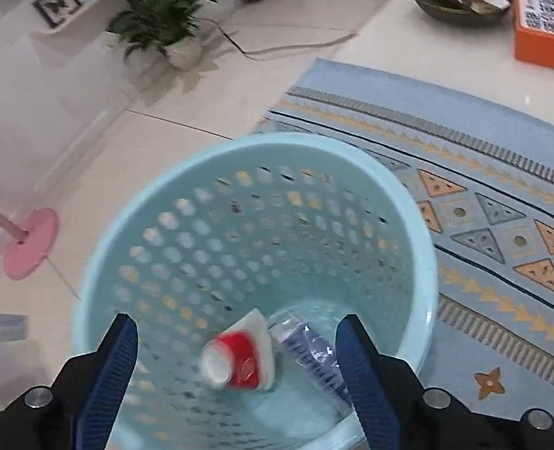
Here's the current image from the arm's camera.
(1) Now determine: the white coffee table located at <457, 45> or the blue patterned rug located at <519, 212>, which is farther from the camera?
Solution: It's the white coffee table.
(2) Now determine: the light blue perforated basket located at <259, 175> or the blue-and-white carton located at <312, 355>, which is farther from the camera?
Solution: It's the blue-and-white carton.
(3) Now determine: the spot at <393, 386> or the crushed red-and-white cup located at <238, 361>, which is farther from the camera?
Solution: It's the crushed red-and-white cup located at <238, 361>.
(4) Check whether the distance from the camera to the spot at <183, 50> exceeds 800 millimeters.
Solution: yes
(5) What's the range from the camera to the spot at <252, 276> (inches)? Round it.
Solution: Close to 17 inches.
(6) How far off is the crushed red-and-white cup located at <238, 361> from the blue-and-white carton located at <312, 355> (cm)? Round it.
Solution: About 8 centimeters.
